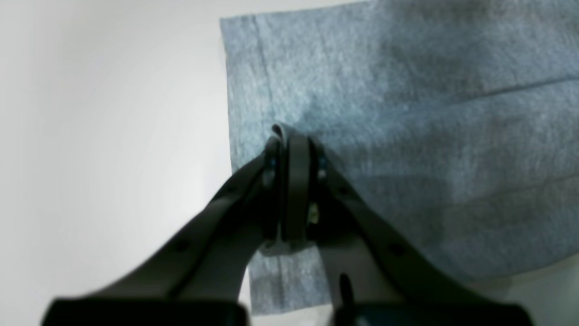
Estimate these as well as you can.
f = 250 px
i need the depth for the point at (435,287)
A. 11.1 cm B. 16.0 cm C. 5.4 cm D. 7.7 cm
C

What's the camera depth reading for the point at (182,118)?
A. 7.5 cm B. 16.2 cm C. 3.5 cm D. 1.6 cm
B

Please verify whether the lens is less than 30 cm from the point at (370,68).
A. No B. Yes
B

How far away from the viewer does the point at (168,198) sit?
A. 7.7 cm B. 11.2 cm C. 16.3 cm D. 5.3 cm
C

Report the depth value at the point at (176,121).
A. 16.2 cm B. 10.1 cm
A

